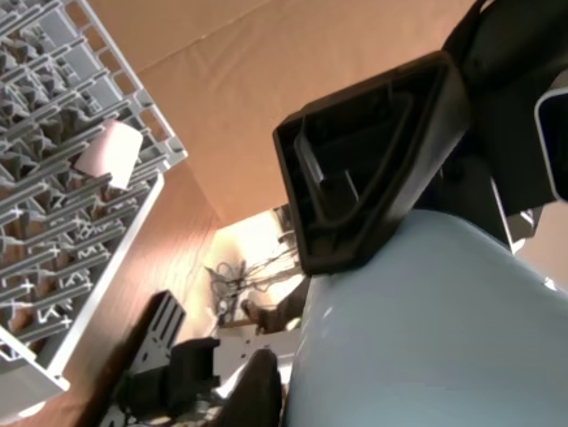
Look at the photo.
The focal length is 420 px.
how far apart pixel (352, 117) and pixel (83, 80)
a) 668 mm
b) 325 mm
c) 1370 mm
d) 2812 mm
a) 668 mm
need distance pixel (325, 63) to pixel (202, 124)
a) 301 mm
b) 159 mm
a) 301 mm
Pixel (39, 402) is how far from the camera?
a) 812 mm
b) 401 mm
b) 401 mm
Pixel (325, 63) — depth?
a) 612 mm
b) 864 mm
b) 864 mm
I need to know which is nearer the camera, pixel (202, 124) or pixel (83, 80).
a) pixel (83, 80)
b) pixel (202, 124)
a) pixel (83, 80)
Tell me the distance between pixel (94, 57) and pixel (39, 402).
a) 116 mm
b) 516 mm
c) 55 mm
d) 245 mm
b) 516 mm
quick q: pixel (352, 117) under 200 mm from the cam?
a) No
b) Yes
b) Yes
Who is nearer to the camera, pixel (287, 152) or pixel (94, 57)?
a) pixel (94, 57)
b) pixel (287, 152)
b) pixel (287, 152)
